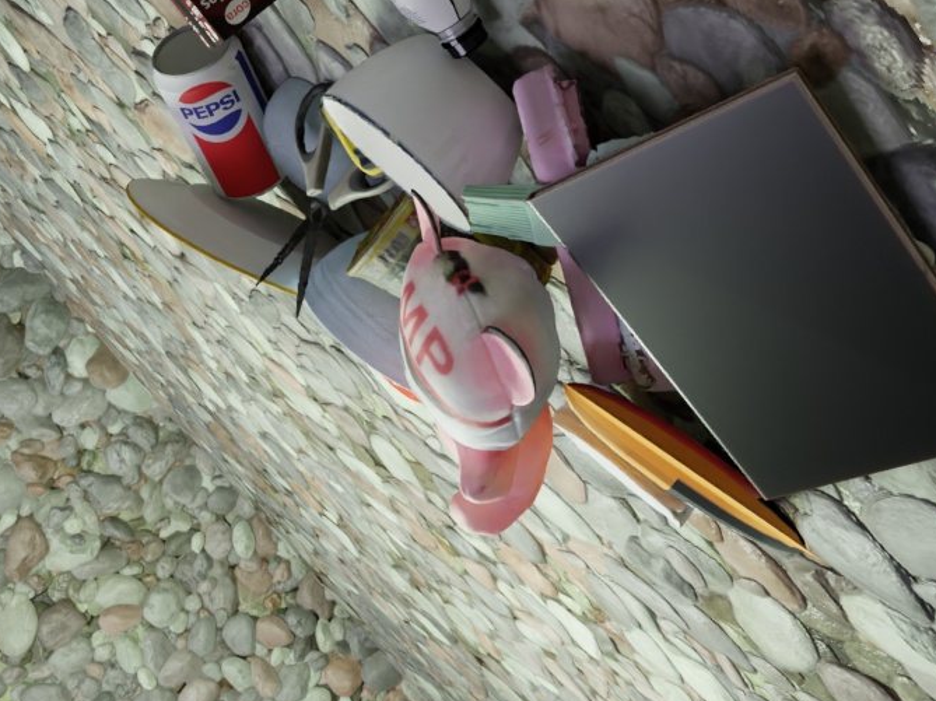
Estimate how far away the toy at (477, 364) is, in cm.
72.5
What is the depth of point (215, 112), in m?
0.953
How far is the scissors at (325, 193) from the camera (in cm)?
87.2
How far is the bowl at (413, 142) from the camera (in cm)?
72.0
